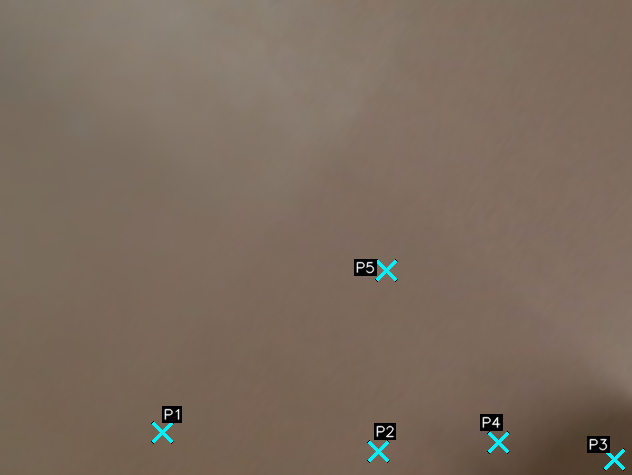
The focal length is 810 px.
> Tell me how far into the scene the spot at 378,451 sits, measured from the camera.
535 millimetres
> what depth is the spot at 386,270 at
535 millimetres
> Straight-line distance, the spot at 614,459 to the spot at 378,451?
161 millimetres
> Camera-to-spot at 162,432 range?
554 millimetres
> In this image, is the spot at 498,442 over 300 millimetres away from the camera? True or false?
true
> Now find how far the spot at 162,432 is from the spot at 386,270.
188 millimetres
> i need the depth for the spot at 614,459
515 millimetres
